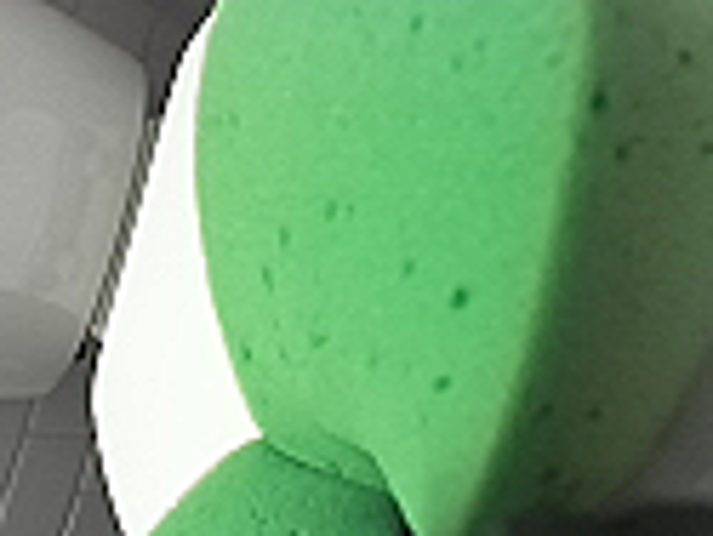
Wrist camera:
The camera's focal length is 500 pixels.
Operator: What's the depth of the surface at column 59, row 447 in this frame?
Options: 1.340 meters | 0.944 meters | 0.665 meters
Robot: 0.665 meters
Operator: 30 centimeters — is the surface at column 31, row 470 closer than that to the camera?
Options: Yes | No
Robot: No
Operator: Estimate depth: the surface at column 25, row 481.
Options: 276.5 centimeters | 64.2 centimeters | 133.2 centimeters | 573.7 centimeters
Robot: 64.2 centimeters
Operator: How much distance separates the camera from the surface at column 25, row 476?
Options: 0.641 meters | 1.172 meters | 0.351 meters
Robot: 0.641 meters
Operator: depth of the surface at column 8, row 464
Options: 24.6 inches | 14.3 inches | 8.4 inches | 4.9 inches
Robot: 24.6 inches
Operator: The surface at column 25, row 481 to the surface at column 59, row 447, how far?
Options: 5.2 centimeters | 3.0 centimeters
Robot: 5.2 centimeters
